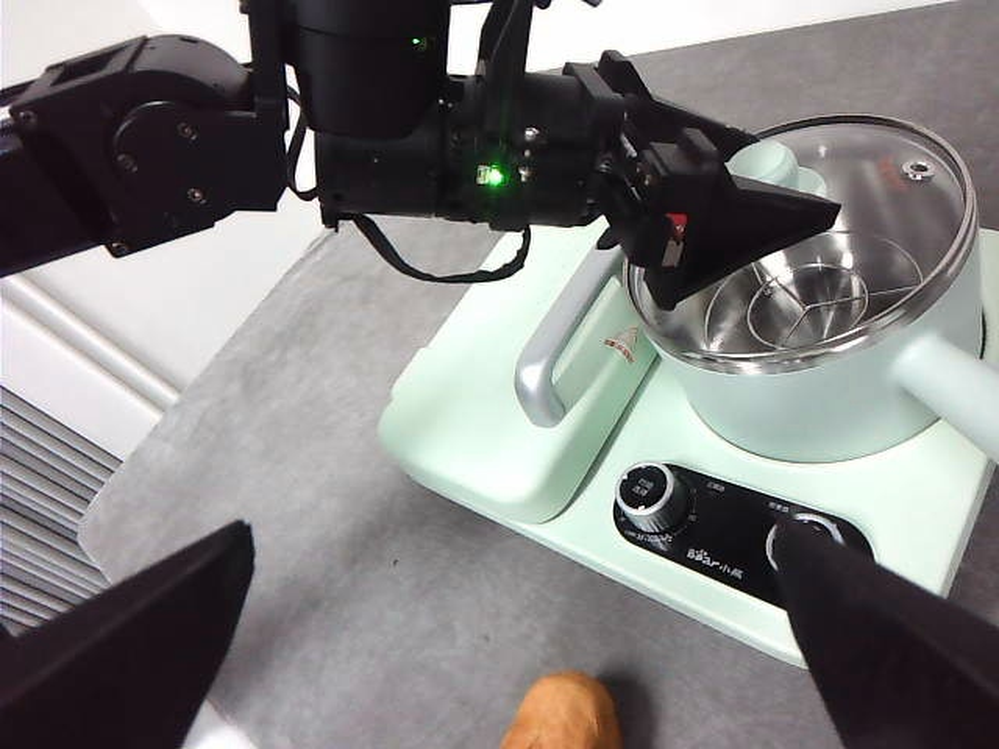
- end effector tip to the lid near 831,292 distance: 29 centimeters
- gripper tip distance to the pot near 834,347: 22 centimeters
